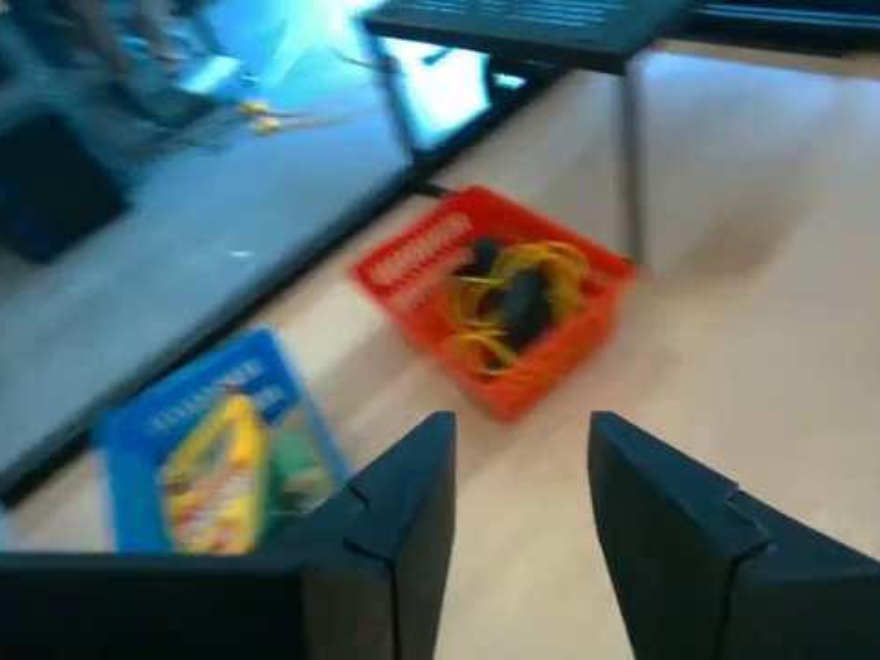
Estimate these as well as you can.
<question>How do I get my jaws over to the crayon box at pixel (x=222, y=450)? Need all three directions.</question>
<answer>left: 150 millimeters, then down: 121 millimeters, then forward: 199 millimeters</answer>
